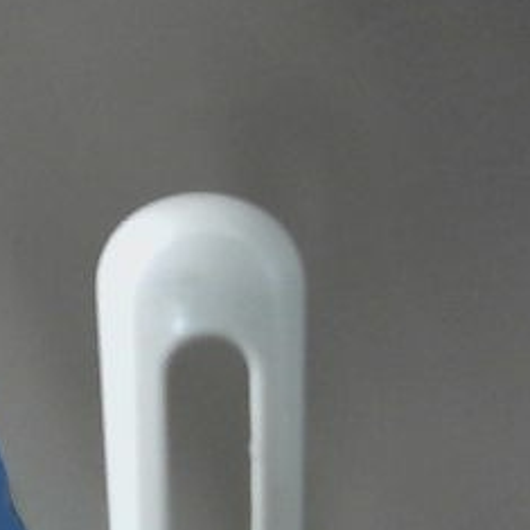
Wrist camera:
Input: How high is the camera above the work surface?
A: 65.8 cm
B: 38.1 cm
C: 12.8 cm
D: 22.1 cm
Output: D: 22.1 cm
